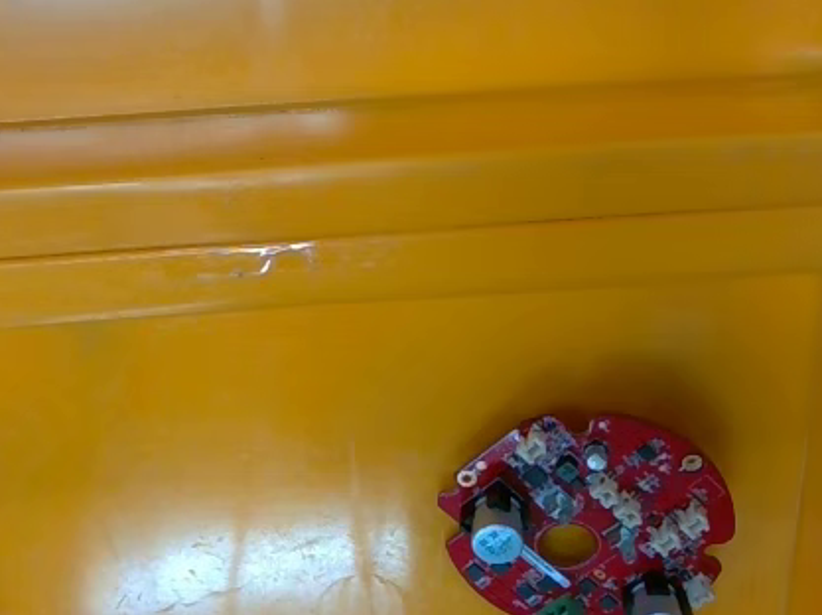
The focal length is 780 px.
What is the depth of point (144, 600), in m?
0.263
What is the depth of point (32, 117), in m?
0.210
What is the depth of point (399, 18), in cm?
20.4
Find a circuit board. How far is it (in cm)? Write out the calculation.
Location: (637, 497)
Edge pixels: (461, 526), (734, 518)
Apparent span = √((734 - 461)² + (526 - 518)²) = 273 px
True span ≈ 8.7 cm
Depth = focal length × true span / apparent span = 780 × 8.7 / 273 = 24.9 cm
